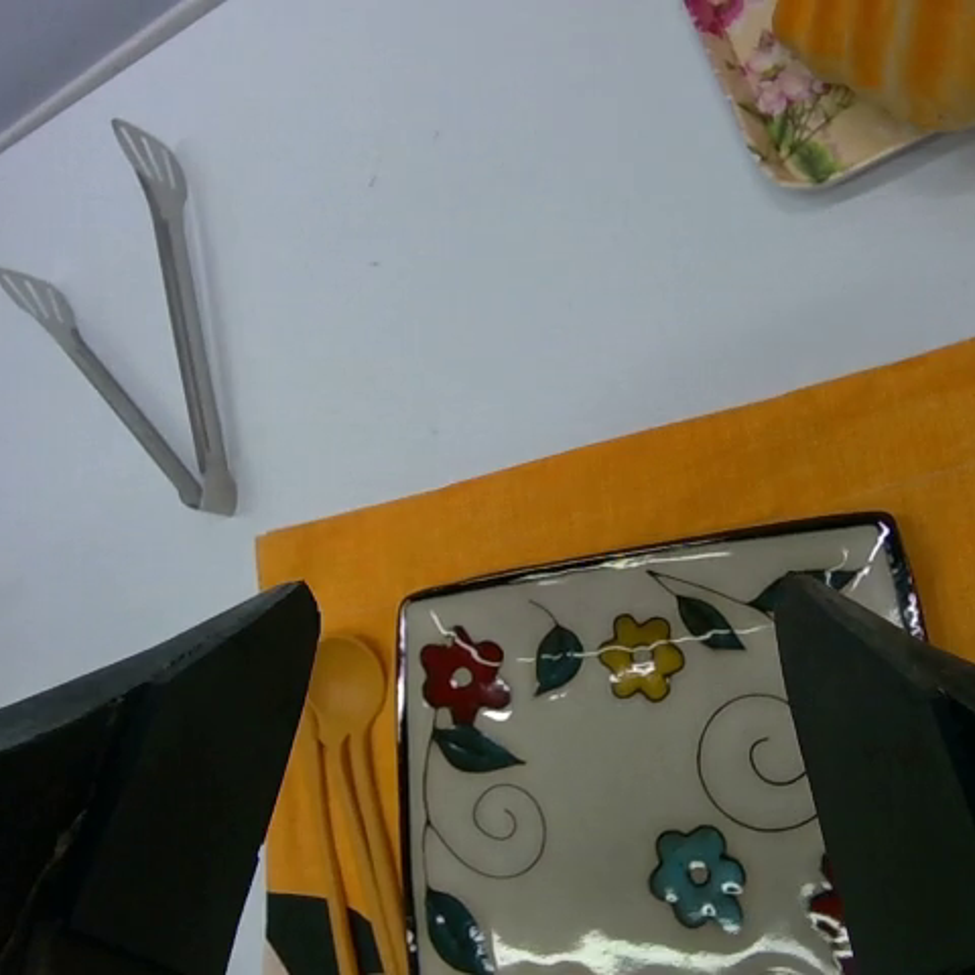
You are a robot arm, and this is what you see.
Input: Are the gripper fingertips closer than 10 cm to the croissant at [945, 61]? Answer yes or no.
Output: no
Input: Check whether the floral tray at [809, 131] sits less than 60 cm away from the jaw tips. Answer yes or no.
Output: yes
